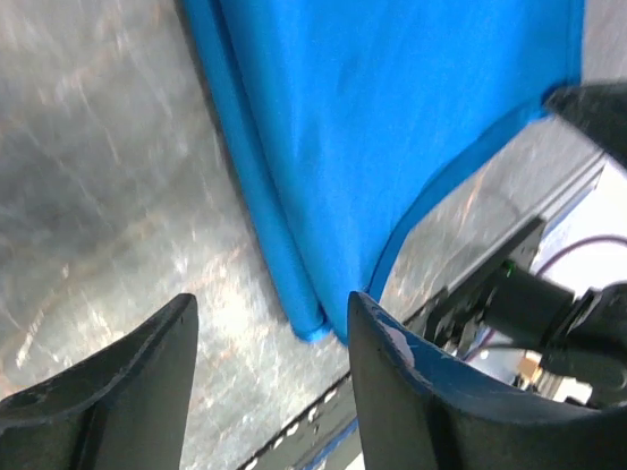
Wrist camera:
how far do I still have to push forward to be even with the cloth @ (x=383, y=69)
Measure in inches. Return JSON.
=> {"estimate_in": 4.1}
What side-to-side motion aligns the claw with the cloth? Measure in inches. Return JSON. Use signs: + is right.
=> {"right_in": 1.9}
